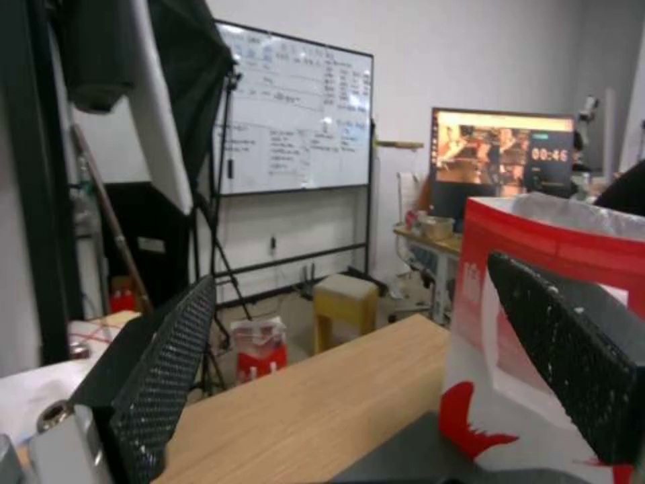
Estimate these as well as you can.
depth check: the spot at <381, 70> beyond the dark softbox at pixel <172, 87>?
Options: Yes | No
Yes
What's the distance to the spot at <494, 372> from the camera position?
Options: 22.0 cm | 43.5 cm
43.5 cm
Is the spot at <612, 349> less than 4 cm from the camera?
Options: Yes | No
No
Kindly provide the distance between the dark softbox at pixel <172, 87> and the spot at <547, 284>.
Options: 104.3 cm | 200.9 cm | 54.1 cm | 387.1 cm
104.3 cm
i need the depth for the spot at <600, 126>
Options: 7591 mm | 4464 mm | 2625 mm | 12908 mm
4464 mm
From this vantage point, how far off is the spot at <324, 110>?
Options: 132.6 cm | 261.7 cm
261.7 cm
